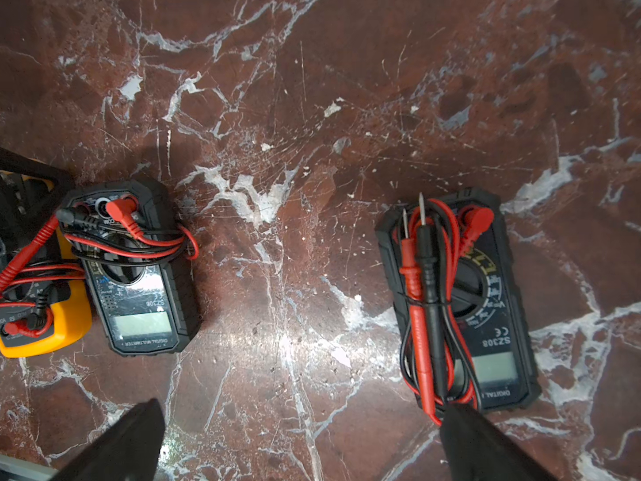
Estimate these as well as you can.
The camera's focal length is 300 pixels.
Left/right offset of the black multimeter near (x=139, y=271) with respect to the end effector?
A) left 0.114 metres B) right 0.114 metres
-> A
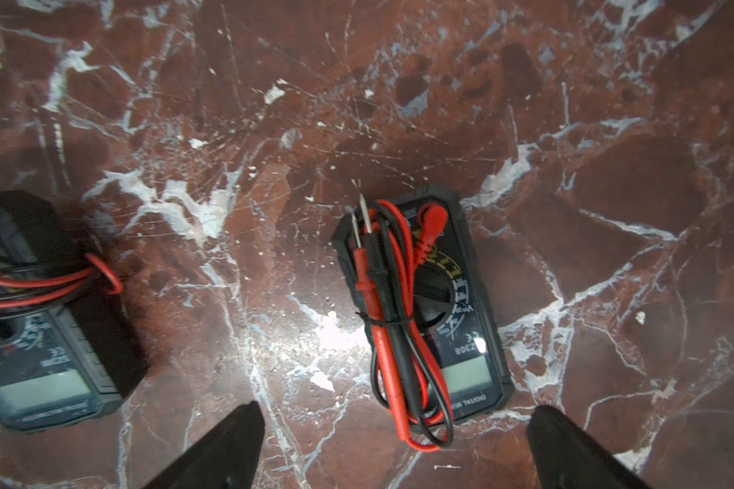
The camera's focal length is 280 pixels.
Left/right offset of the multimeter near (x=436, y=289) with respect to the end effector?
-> Right 0.020 metres.
